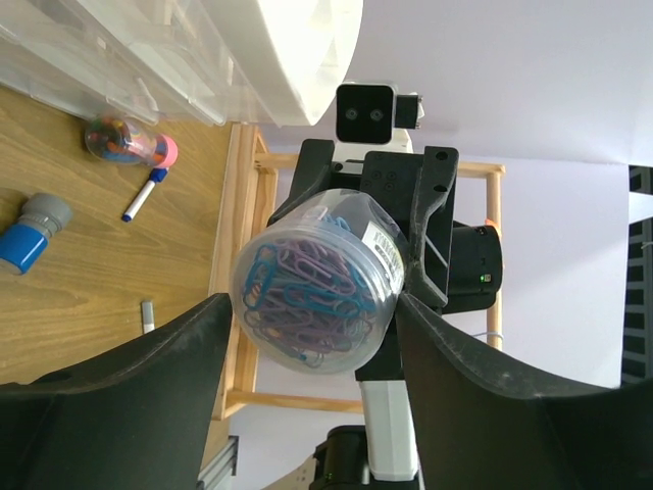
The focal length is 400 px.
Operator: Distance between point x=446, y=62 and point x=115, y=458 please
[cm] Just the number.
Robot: 72.2
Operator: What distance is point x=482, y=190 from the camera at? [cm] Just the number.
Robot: 94.0
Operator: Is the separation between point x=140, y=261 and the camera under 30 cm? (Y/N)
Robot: N.
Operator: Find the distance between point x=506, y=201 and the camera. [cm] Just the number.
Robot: 99.1
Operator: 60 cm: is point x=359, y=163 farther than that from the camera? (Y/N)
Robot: N.
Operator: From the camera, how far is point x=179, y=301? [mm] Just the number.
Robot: 626
